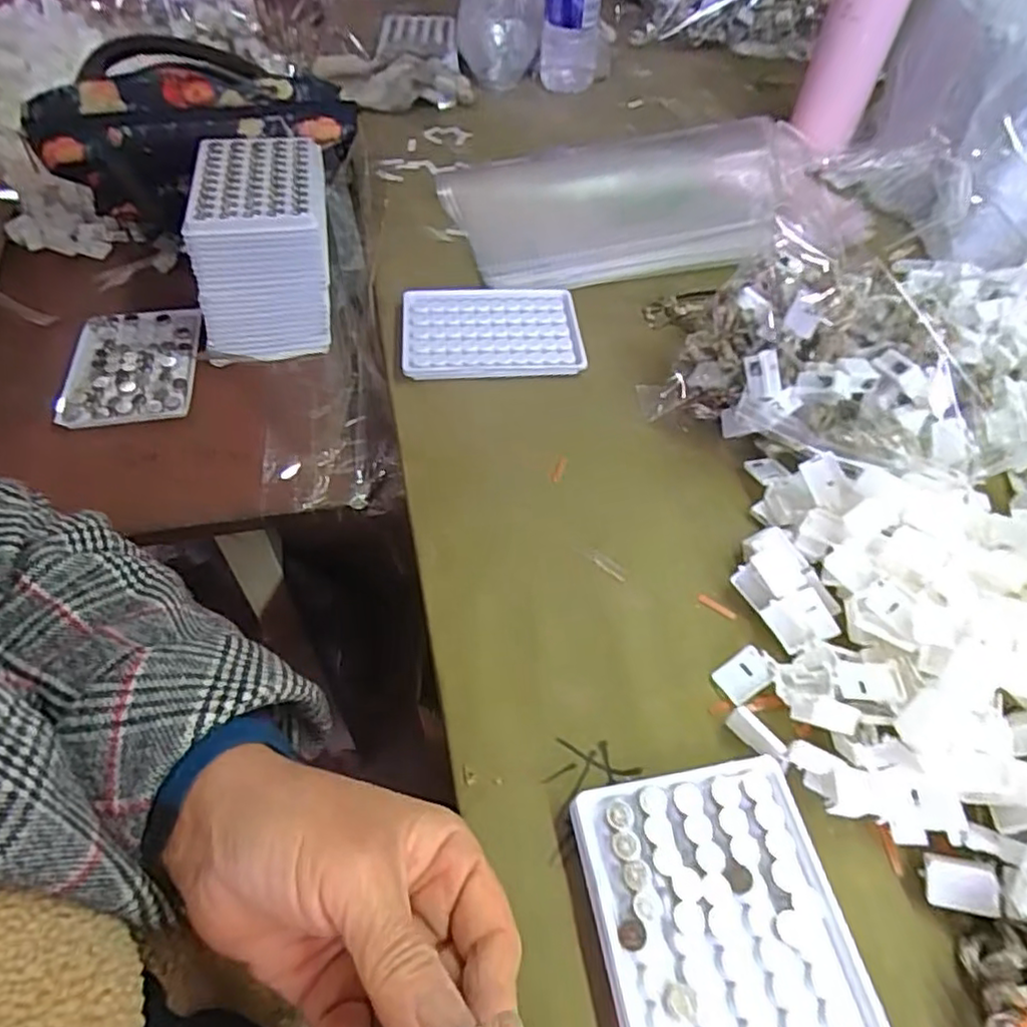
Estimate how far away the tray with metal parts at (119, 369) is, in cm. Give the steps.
Opposite edges: (68, 369), (196, 369)
Real size ≈ 10.1 cm
Size in pixels = 196 - 68 = 128 px
Focal length ≈ 660 px
Distance from the camera = focal length * real size / size in pixels = 660 * 10.1 / 128 = 52.1 cm
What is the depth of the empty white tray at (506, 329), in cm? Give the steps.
Opposite edges: (400, 335), (581, 335)
Real size ≈ 13.5 cm
Size in pixels = 581 - 400 = 181 px
Distance from the camera = focal length * real size / size in pixels = 660 * 13.5 / 181 = 49.2 cm
